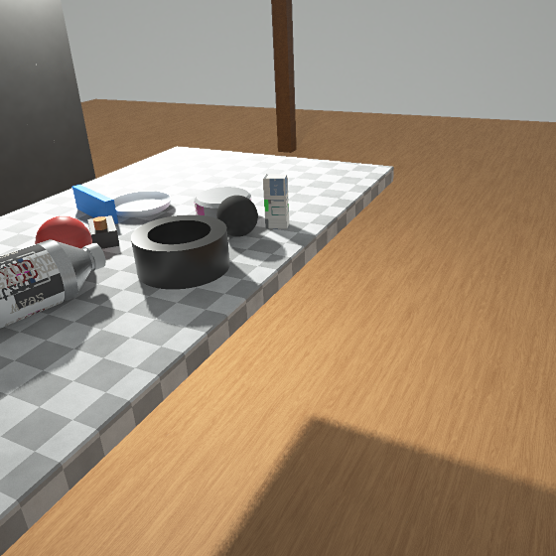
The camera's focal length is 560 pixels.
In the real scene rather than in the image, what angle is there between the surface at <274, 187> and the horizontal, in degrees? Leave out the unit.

90

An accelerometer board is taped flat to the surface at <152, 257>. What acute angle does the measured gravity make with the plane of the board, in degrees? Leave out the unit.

0

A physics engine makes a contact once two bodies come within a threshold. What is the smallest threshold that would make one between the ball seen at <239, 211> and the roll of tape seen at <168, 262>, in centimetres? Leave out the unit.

3

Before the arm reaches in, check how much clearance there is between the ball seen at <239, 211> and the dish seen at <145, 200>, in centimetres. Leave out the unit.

13

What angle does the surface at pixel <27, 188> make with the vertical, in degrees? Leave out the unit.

0

